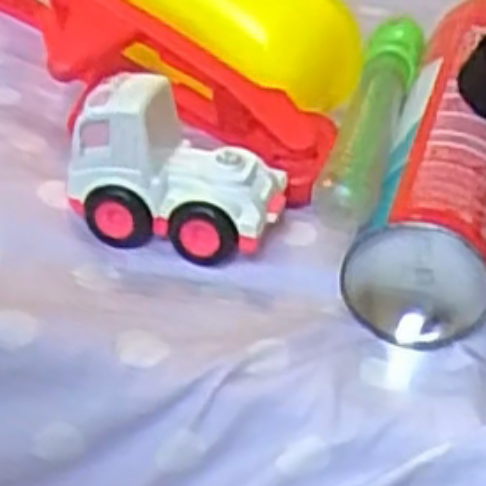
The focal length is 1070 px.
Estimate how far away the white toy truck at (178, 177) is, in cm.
50.4
